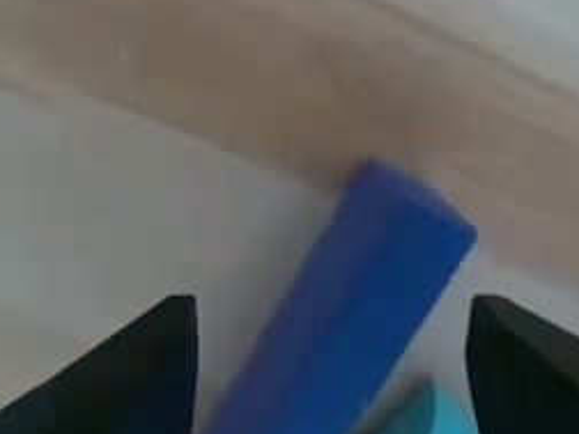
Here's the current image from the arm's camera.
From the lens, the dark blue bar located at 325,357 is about 5.1 inches away.
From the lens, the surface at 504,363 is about 3.7 inches away.
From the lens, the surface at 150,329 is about 3.6 inches away.
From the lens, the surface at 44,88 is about 5.0 inches away.
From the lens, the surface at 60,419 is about 2.7 inches away.
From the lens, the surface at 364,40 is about 5.3 inches away.
